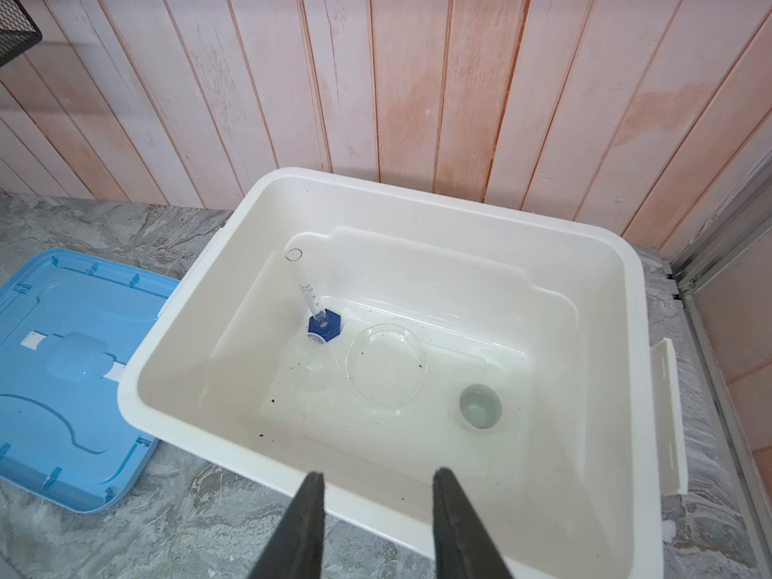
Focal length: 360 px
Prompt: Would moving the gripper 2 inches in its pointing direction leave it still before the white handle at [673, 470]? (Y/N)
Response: Y

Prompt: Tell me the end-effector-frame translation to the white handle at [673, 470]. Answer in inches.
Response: 6.8 to the right, 3.6 down, 2.9 forward

